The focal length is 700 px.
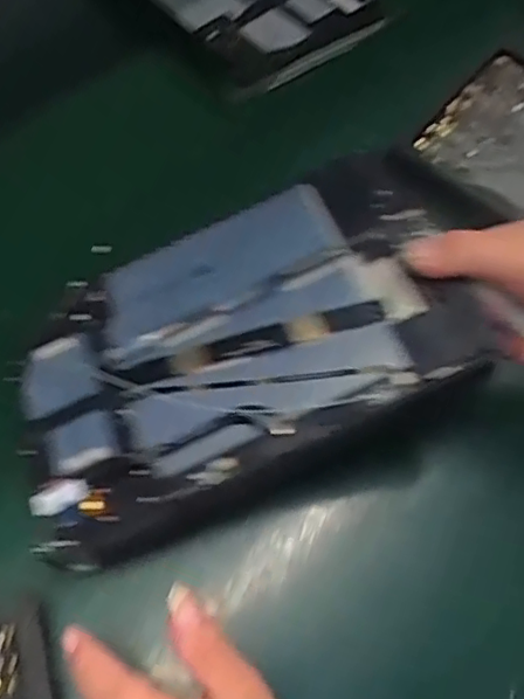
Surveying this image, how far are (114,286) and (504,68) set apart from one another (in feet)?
1.167

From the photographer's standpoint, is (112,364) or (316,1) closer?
(112,364)

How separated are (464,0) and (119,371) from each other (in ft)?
1.888

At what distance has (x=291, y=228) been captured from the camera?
379 mm

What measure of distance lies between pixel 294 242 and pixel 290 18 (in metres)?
0.267

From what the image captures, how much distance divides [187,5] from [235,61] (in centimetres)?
6.5

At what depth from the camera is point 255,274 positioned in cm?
37.6

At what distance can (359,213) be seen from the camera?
1.233 feet

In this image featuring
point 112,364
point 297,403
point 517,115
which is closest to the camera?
point 297,403

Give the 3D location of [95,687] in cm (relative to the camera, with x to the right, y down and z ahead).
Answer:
(-7.1, 14.4, 30.2)

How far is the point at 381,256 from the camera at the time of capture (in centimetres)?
36.2

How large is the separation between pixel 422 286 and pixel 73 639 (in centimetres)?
23.2

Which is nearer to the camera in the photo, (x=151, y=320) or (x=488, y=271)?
(x=488, y=271)

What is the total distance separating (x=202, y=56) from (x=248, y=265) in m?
0.249

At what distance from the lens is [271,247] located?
0.378 meters

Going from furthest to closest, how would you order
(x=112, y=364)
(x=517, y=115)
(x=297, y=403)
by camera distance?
(x=517, y=115) → (x=112, y=364) → (x=297, y=403)

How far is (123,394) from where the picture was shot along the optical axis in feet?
1.197

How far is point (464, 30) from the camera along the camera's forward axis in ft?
2.551

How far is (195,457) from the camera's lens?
339 mm

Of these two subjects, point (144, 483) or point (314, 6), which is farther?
point (314, 6)

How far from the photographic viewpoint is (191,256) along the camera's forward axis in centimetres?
39.9

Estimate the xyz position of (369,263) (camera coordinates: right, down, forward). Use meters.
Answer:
(0.056, -0.045, 0.362)

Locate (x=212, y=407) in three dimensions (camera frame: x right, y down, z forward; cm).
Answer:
(-2.5, 2.9, 34.8)
